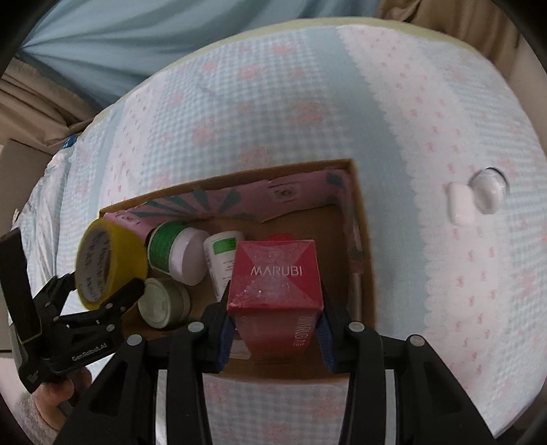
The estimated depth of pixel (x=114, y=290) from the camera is 0.14 m.
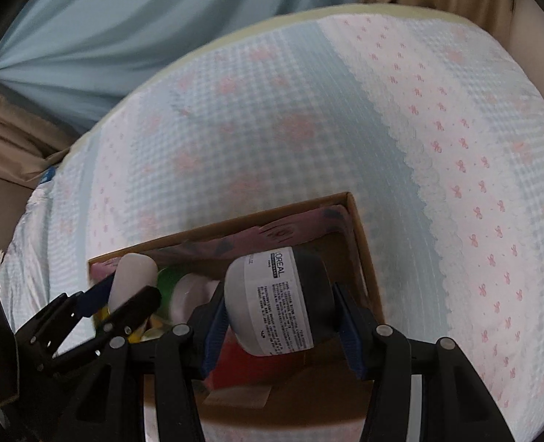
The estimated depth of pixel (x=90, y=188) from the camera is 0.41 m.
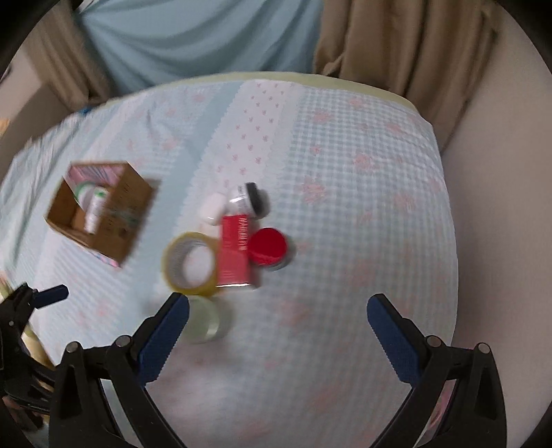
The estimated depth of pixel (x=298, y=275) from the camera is 0.30 m.
